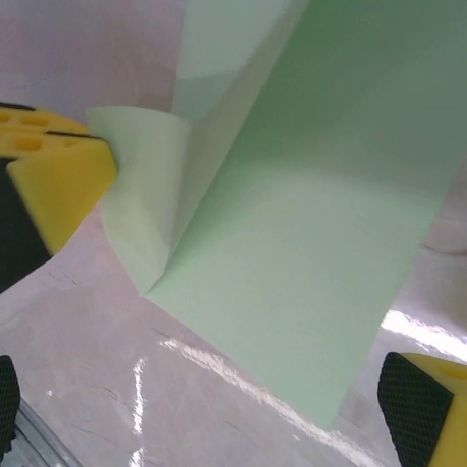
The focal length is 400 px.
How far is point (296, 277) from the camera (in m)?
0.132
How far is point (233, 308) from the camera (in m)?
0.155
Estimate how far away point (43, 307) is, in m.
0.276
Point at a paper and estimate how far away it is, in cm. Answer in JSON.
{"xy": [288, 268], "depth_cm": 13.3}
